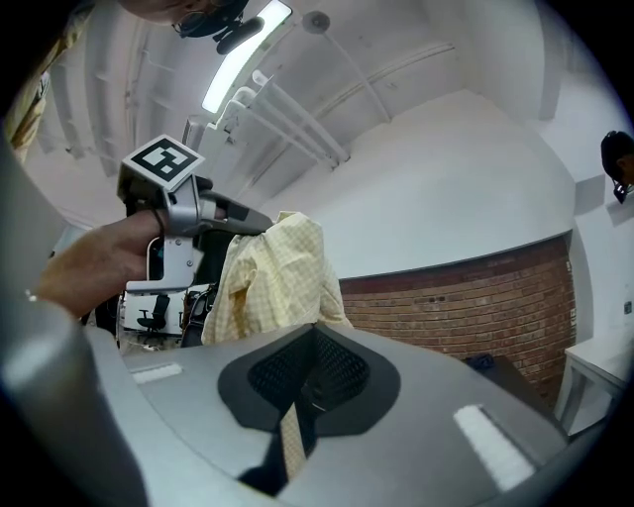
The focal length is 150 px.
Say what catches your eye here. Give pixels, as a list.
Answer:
- clothing (272, 278)
- thin yellow strip (291, 441)

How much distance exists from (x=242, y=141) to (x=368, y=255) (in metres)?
1.842

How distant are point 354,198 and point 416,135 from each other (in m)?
0.906

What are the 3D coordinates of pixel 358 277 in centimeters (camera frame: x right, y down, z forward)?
(34.4, 23.0, 123.5)

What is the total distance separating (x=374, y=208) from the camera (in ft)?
4.074

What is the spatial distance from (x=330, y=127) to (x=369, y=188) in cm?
97.1

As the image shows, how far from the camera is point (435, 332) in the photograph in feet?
2.653

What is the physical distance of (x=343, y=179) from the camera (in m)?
1.589

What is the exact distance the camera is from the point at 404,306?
1009 millimetres

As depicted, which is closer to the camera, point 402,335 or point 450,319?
point 450,319

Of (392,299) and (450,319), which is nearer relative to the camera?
(450,319)

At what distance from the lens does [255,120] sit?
1.413 m

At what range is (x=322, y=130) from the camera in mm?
1285

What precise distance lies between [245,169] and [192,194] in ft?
8.805

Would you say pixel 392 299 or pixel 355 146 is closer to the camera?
pixel 392 299

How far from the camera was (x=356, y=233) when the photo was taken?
1.322m

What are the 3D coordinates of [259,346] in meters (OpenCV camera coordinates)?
(-0.033, 0.054, 0.074)

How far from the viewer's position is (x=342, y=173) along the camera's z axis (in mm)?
1621
